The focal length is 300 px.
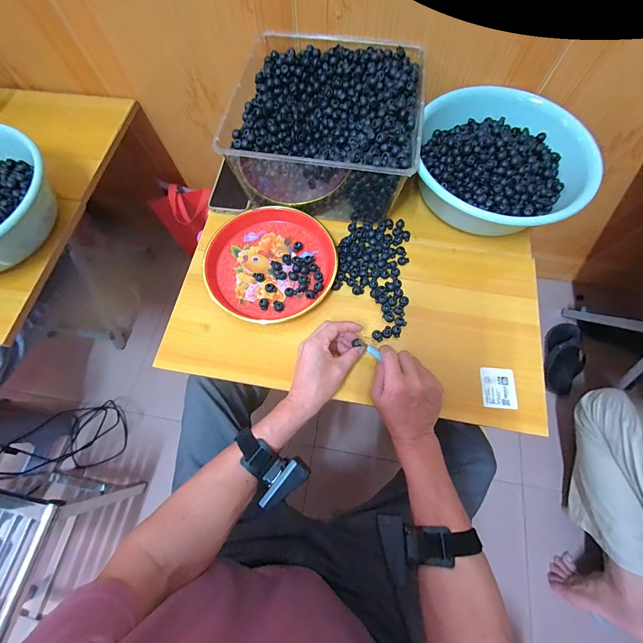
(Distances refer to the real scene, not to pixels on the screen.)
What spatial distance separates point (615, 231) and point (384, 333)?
2.695ft

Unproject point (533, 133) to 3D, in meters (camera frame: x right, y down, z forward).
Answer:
(0.369, -0.328, 0.518)

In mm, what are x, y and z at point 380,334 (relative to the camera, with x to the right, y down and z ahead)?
(93, 20, 466)

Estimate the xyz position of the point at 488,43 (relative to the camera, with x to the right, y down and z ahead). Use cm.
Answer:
(26.0, -43.3, 46.2)

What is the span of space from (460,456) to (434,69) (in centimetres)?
66.4

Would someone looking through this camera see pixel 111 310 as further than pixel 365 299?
Yes

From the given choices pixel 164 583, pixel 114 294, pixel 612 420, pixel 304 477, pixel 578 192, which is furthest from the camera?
pixel 114 294

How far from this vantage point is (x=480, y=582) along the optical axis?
0.991ft

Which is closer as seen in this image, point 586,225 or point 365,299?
point 365,299

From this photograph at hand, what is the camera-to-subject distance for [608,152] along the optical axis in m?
0.577

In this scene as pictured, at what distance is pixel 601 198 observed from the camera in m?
0.676

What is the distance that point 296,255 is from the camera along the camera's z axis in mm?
512

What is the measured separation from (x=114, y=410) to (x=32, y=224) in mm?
530

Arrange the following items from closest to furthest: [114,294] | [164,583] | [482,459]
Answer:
[164,583], [482,459], [114,294]

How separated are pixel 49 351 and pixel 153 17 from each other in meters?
0.856

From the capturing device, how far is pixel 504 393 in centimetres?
44.0

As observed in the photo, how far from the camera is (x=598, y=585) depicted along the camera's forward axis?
2.109ft

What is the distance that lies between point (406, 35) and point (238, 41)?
28.1 cm

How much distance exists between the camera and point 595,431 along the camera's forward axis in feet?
2.203

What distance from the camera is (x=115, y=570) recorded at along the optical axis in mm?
275

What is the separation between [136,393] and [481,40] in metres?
1.113

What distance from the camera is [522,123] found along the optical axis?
0.518 metres

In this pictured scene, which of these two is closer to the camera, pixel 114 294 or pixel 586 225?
pixel 586 225
